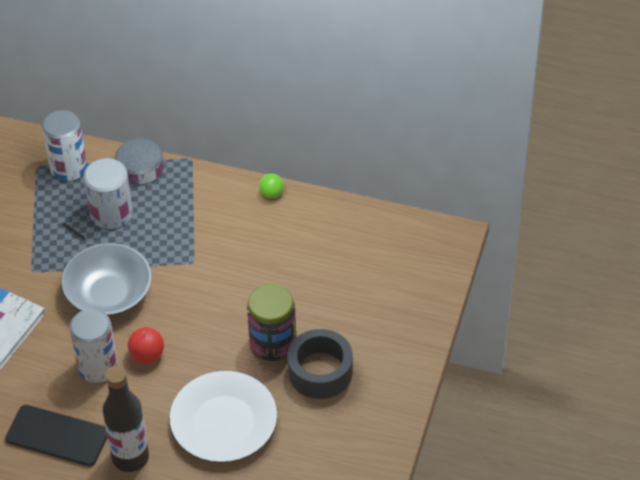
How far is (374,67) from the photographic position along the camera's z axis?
11.366ft

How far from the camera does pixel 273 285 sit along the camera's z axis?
3.031 meters

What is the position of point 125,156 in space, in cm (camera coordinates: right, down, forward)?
(-34.4, -14.8, 331.6)

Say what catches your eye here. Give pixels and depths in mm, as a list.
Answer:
- phone [57, 435]: 2989 mm
- plate [223, 416]: 3012 mm

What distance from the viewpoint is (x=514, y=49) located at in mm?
3322

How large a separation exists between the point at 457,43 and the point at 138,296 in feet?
2.423

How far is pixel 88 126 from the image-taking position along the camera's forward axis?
3853mm

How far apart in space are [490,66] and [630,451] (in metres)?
1.035

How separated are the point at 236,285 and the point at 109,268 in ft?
0.721

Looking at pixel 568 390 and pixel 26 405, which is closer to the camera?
pixel 26 405

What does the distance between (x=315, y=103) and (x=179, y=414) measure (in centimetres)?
82.8

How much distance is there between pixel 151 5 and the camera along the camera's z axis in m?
3.512

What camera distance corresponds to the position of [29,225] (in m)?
3.267

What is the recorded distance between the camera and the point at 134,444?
2.898 metres

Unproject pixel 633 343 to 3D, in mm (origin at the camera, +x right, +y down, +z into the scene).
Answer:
(695, 229, 4152)

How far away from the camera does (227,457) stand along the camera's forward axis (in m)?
2.947

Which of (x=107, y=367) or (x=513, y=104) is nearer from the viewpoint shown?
(x=107, y=367)

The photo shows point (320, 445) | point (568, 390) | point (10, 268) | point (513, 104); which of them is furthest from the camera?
point (568, 390)
